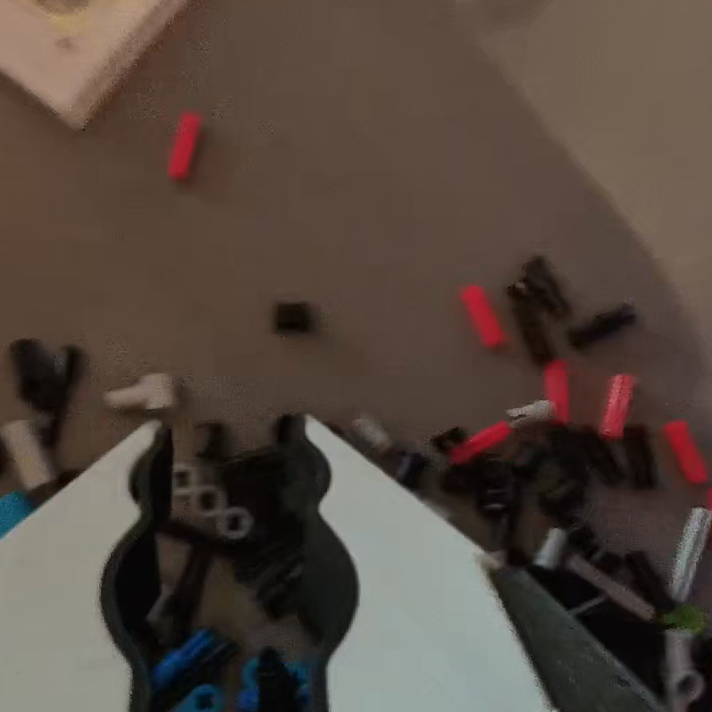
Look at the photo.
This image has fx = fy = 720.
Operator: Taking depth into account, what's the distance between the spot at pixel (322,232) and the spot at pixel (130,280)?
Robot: about 4.9 centimeters
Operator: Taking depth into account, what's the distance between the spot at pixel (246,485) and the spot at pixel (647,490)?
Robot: about 9.7 centimeters
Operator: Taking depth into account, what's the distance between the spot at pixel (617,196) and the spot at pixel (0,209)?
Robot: about 15.5 centimeters
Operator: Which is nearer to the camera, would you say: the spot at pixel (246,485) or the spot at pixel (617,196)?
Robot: the spot at pixel (246,485)
